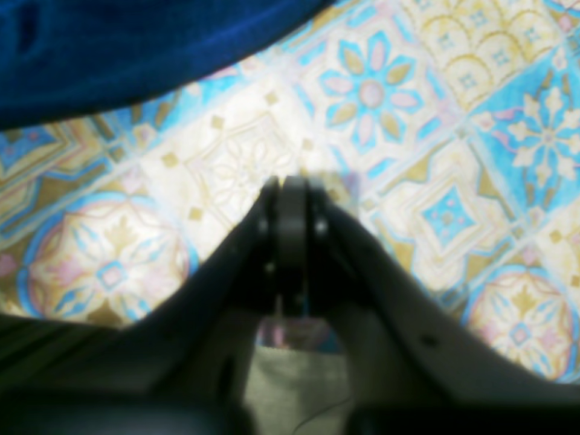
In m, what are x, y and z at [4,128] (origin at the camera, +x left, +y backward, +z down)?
(0.146, -0.171, -0.045)

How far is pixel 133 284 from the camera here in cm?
17.8

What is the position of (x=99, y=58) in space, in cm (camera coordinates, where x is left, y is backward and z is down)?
(10.1, -17.8, -8.4)

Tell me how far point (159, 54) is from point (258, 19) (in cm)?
5.8

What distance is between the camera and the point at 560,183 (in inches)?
8.52

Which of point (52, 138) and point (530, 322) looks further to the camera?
point (530, 322)

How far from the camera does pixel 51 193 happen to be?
173 millimetres

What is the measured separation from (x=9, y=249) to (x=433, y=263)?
233 mm

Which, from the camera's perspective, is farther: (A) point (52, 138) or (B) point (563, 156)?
(B) point (563, 156)

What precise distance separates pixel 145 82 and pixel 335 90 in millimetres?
107

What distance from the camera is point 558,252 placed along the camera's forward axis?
0.702ft

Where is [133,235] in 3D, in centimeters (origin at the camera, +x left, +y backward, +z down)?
(8.3, -17.9, 1.0)

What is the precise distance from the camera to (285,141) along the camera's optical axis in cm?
19.4

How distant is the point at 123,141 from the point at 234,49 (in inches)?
3.12

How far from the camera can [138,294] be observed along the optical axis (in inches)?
7.01

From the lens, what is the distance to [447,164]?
206mm

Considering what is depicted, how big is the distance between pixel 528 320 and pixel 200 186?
0.726ft

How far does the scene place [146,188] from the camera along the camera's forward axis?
0.595 ft

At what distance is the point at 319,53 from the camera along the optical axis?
19.8cm

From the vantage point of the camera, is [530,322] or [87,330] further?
[530,322]

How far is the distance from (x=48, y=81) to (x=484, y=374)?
0.220m
